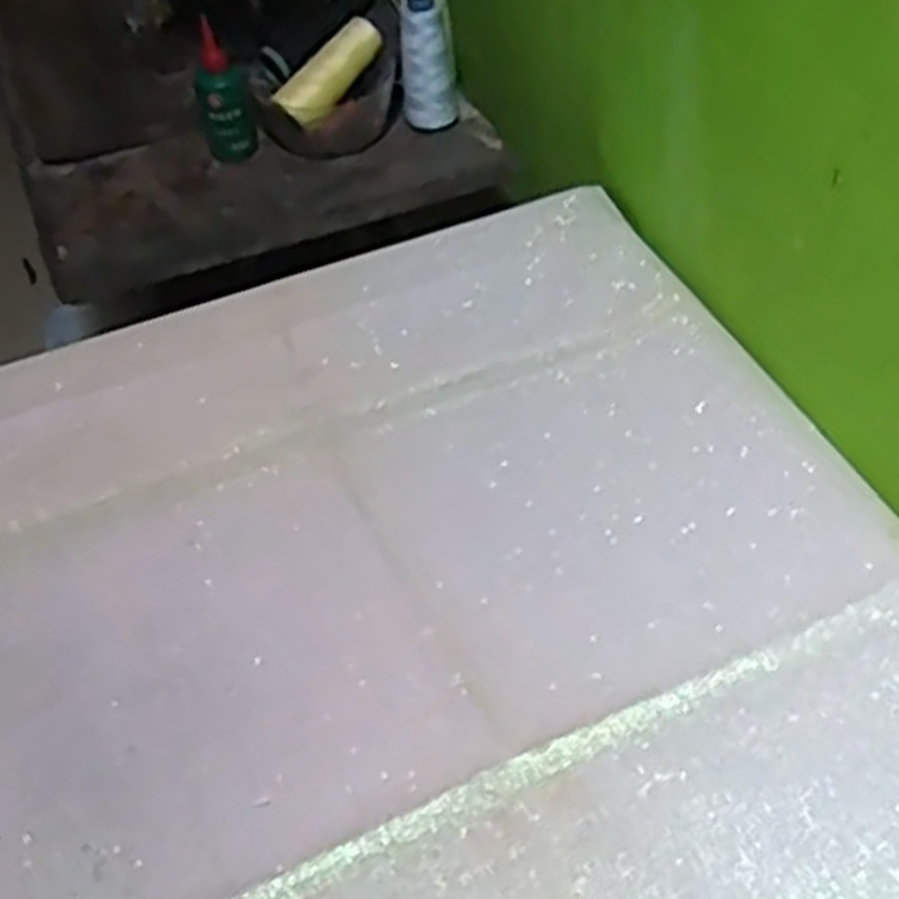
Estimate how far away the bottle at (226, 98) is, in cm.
94.5
